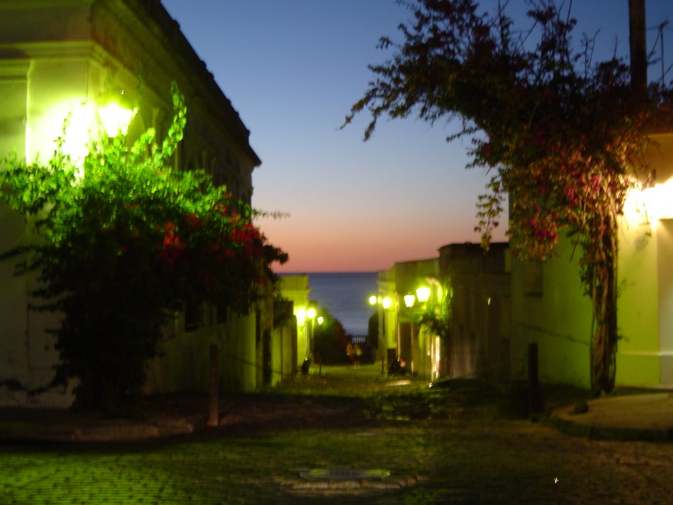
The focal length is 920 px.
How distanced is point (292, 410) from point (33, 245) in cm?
465

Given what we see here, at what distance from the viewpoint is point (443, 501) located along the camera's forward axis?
704 cm

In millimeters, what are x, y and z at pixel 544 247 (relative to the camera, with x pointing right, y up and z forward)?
(3124, 74, 13742)

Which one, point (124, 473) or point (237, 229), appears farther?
point (237, 229)

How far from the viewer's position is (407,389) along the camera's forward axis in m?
24.2

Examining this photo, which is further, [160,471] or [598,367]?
[598,367]

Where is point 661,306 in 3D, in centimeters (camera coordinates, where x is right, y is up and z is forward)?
(495, -83, 1394)

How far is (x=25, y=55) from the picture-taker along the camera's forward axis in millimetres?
12633

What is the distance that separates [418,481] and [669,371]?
739cm

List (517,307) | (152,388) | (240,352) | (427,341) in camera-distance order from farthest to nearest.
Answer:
(427,341) > (240,352) > (517,307) > (152,388)

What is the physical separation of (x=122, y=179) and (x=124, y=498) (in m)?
5.23

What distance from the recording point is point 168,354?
16.7 metres

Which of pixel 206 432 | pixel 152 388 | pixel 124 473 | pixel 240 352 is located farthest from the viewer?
pixel 240 352

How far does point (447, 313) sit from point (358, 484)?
19425 millimetres

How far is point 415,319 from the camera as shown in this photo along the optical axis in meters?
30.3

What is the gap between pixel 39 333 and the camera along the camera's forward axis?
12445 mm

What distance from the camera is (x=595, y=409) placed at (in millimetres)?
12023

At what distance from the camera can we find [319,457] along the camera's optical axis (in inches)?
364

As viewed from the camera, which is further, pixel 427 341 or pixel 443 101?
pixel 427 341

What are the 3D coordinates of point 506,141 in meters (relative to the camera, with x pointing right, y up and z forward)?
(2.42, 1.58, 13.03)

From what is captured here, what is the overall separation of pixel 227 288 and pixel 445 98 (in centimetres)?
409

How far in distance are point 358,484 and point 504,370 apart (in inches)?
569

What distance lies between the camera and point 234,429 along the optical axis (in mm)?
11961
